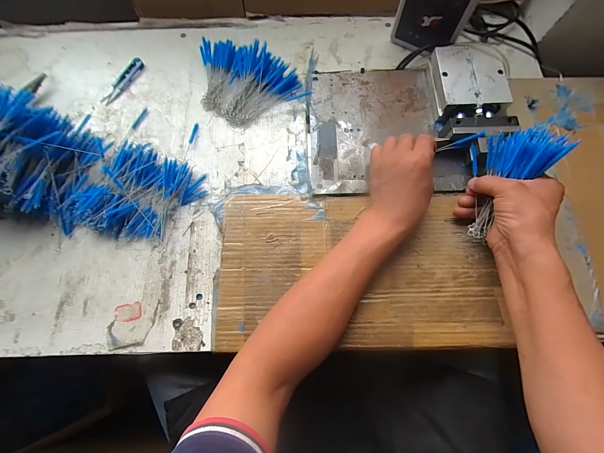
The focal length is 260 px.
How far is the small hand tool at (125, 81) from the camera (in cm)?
46.6
